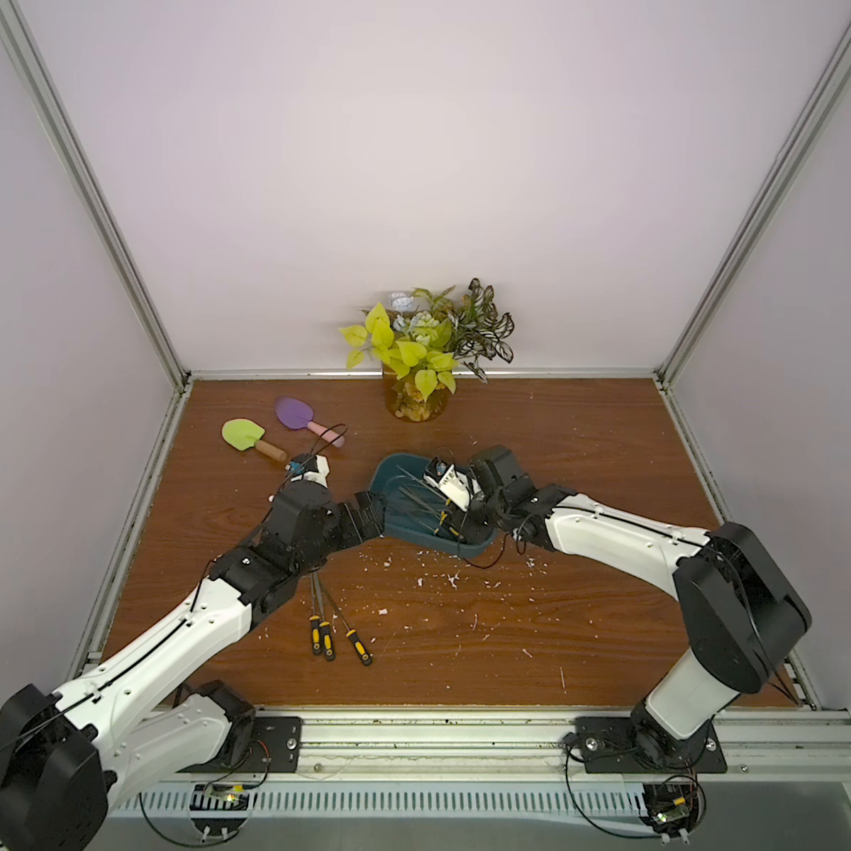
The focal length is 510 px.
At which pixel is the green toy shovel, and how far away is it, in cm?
(245, 435), 112.6 cm
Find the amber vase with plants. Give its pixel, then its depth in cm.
(423, 337), 103.8 cm
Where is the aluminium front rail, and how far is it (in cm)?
(315, 745), 76.7 cm
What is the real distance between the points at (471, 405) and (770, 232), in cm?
64.1
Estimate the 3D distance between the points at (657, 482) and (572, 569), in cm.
30.2
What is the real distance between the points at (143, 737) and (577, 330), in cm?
106.5
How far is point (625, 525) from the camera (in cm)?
56.4
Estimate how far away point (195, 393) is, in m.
1.234
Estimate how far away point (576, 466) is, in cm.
108.0
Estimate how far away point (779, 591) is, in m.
0.476
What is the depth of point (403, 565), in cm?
93.3
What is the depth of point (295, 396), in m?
1.188
